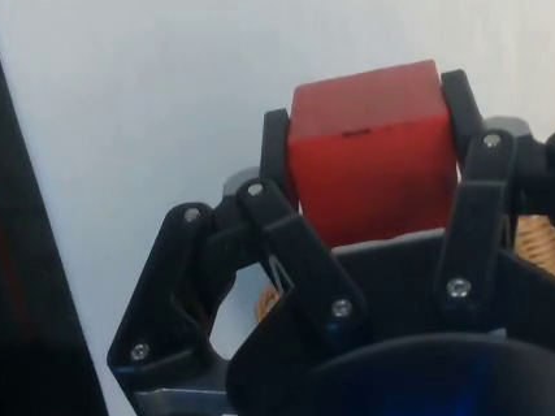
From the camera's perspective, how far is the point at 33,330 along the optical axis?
63.77 inches

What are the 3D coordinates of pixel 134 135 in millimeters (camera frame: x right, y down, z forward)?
(-90, -45, 498)

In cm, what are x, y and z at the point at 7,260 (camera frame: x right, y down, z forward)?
(-52.9, 10.3, 154.0)

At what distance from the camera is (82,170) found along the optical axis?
1.699 ft

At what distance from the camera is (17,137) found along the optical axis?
1.39 m

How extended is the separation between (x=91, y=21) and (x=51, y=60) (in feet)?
0.12

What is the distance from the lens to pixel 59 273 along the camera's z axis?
1.53m

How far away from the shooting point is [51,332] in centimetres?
161.4

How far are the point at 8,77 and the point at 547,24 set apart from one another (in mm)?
317

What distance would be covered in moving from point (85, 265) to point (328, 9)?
25.0cm

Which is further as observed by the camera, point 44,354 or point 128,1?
point 44,354

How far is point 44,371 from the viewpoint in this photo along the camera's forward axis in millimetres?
1619

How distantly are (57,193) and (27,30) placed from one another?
11.0 centimetres

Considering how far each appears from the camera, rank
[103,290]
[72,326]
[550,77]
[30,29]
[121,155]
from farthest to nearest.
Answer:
1. [72,326]
2. [103,290]
3. [121,155]
4. [30,29]
5. [550,77]

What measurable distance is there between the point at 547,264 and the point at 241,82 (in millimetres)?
215

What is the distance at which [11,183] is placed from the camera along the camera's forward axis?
1448 mm

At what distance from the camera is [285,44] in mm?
454

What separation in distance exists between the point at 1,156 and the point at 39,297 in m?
0.31

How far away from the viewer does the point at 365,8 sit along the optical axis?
0.44 meters

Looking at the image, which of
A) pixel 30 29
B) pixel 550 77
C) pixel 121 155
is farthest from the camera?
pixel 121 155

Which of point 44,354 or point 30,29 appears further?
point 44,354

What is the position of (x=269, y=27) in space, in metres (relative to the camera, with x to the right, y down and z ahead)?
(-0.004, -0.102, 0.451)

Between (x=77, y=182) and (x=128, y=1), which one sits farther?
(x=77, y=182)
